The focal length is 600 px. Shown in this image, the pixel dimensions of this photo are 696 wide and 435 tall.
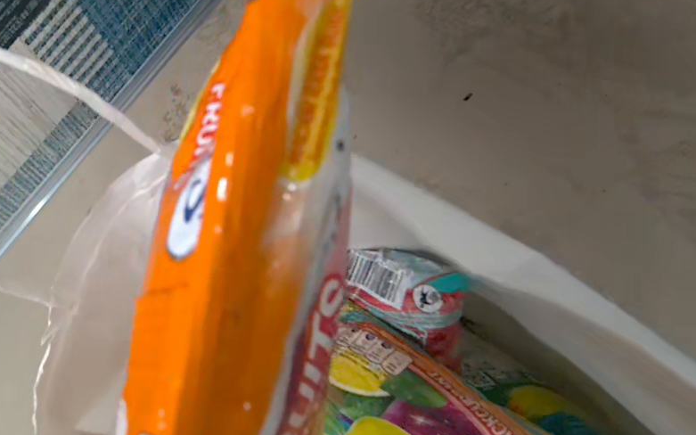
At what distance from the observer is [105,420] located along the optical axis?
22.0 centimetres

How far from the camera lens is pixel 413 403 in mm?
256

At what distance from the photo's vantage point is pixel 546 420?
304 millimetres

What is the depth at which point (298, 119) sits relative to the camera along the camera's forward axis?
0.081m

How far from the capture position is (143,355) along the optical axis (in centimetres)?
7.2

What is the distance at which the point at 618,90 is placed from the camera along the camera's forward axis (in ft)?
1.611

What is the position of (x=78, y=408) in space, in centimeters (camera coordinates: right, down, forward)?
(-10.0, 6.8, 20.9)

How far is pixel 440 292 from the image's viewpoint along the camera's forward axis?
28.2 cm

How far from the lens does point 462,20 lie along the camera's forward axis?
549mm

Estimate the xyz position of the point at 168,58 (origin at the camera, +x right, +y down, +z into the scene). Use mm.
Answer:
(-193, -162, 627)

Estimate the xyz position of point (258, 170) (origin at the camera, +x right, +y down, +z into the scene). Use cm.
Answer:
(-1.1, -0.5, 7.5)

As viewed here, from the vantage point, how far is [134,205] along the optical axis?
22.7 cm
